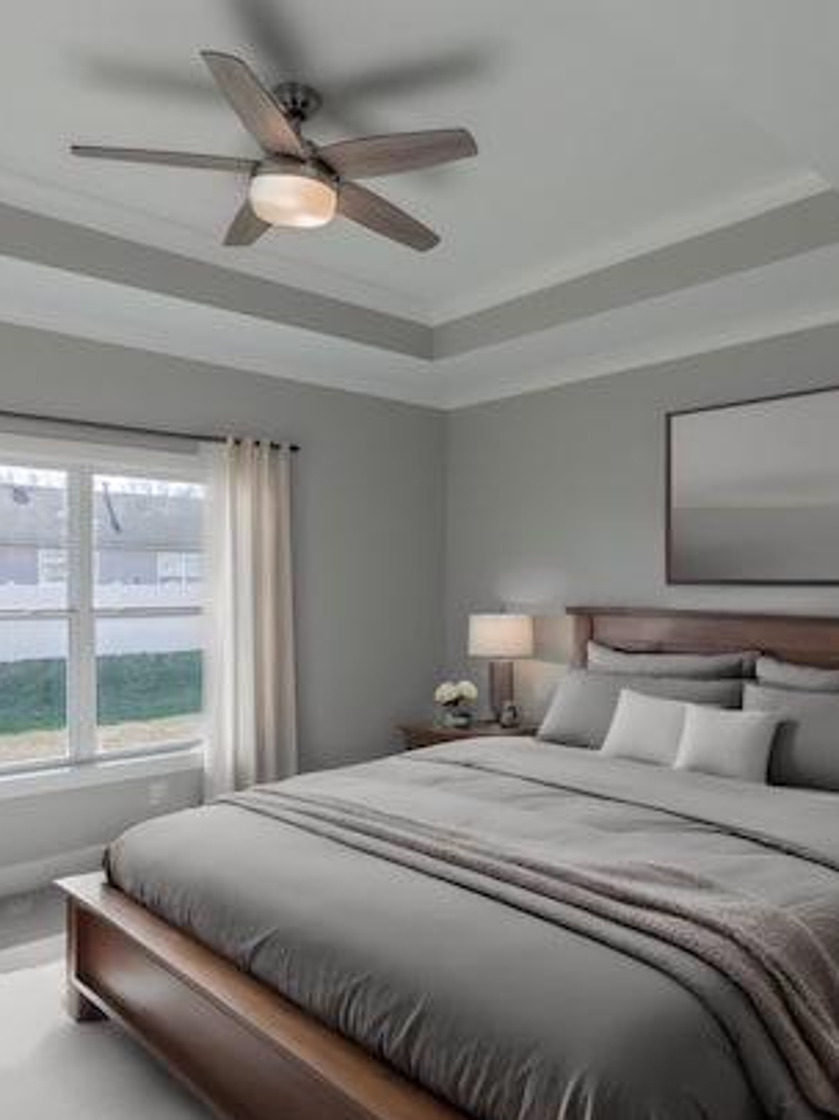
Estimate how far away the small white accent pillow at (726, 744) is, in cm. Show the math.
Endpoints: (681, 731), (772, 748)
Physical size ≈ 34.2 cm
Apparent size = √((772 − 681)² + (748 − 731)²) = 93 px
Focal length ≈ 860 px
Depth = focal length × physical size ÷ apparent size = 860 × 34.2 ÷ 93 = 316.3 cm
